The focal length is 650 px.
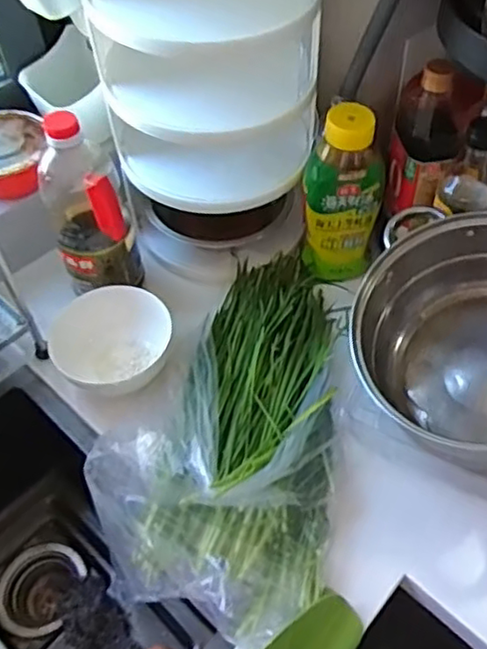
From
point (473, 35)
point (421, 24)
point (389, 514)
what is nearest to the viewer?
point (473, 35)

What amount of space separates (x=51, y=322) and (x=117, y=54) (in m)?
0.30

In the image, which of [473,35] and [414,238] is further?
[414,238]

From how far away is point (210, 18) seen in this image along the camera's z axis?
2.086ft

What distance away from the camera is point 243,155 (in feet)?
2.91

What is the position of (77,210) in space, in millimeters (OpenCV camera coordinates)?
(-188, -136, 773)

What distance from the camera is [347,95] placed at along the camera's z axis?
0.71 meters

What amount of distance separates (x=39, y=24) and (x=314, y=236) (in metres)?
0.42

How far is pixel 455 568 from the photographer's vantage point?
63.5cm

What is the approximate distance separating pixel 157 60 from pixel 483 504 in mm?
568

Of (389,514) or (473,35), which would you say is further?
(389,514)

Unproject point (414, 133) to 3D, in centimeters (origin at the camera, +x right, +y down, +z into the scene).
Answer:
(18.9, -21.1, 68.3)

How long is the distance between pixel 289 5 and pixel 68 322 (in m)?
0.41

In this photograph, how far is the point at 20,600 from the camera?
86.2 centimetres

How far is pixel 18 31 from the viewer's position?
0.80 metres

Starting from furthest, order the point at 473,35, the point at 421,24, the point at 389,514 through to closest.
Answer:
the point at 421,24 > the point at 389,514 > the point at 473,35

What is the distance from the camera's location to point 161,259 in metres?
0.89

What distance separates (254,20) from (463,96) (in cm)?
24.0

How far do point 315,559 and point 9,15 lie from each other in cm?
69.8

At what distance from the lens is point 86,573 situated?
846 mm

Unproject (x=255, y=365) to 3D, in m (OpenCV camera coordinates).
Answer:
(0.017, 0.043, 0.725)

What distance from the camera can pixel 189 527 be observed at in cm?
64.0
